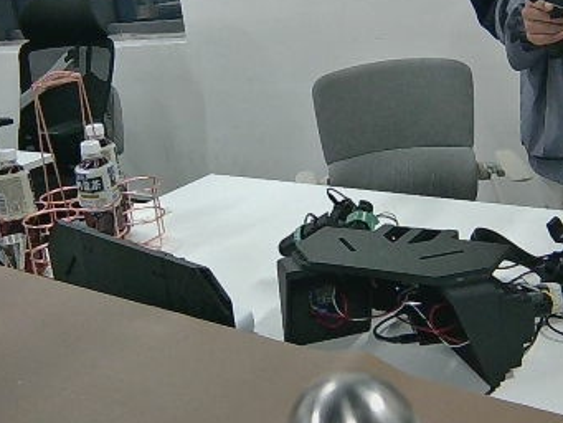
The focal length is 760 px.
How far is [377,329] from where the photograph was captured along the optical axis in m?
0.975

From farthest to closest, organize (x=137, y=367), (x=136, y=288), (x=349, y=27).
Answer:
(x=349, y=27), (x=136, y=288), (x=137, y=367)

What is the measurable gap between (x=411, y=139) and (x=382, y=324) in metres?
1.219

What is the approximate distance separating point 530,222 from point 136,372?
0.741 m

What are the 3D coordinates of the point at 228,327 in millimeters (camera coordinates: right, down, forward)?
(-56, 123, 820)

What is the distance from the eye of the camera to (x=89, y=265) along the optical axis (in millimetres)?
1036

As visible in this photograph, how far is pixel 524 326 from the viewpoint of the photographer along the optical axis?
2.748 feet

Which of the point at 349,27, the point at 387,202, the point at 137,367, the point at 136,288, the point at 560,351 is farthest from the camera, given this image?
the point at 349,27

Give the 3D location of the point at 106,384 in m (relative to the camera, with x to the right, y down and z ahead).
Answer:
(-0.167, 0.164, 0.744)

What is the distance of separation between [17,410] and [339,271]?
36.8cm

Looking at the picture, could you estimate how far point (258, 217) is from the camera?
56.34 inches

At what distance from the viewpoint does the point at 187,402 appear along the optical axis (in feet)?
2.292

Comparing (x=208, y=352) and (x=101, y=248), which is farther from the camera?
(x=101, y=248)

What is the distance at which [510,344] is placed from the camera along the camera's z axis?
32.80 inches

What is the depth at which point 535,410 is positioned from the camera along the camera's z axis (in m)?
0.621

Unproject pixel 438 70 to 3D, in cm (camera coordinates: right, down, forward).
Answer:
(43.3, -38.9, 208.3)

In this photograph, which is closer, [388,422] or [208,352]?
[388,422]

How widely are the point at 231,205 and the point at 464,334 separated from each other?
2.400 ft

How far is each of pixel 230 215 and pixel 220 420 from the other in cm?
81.5

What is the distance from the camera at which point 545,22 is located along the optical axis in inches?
50.74

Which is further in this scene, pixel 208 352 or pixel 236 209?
pixel 236 209

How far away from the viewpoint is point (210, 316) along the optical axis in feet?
2.847

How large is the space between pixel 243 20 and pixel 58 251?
2.150 metres
